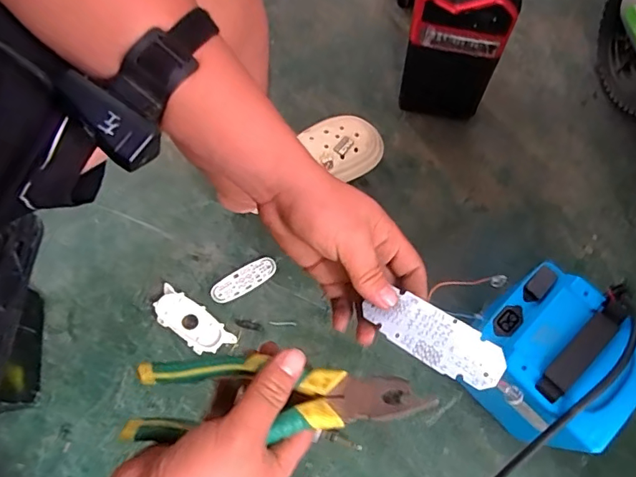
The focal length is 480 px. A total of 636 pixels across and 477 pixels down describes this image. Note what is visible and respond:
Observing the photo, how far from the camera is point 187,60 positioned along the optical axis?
329 millimetres

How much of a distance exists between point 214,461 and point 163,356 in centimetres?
58.2

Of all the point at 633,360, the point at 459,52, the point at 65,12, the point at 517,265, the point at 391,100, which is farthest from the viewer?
the point at 391,100

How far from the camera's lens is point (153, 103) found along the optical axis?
1.110 feet

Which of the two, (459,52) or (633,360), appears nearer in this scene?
(633,360)

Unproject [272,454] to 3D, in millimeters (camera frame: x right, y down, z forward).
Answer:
(-27, 136, 313)

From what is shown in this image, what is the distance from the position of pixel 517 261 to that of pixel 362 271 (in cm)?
61.1

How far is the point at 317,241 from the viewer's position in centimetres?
33.3

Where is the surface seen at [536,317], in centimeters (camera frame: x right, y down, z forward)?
(26.9, 9.7, 55.9)

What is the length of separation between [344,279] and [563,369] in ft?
1.04

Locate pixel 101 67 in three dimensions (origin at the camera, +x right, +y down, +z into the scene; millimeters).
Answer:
(-141, -114, 334)

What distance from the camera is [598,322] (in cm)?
53.5

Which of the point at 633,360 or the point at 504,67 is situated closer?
the point at 633,360

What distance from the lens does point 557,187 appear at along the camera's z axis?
2.854ft

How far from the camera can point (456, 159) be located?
36.19 inches

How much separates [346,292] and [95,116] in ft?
0.70

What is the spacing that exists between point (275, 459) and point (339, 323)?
0.10m

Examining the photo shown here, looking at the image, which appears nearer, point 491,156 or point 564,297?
point 564,297

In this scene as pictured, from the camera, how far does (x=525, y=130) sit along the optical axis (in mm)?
928

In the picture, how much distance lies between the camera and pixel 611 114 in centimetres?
91.9

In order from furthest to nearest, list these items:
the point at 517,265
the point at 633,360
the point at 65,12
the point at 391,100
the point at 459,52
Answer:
the point at 391,100
the point at 517,265
the point at 459,52
the point at 633,360
the point at 65,12

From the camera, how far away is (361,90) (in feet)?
3.15
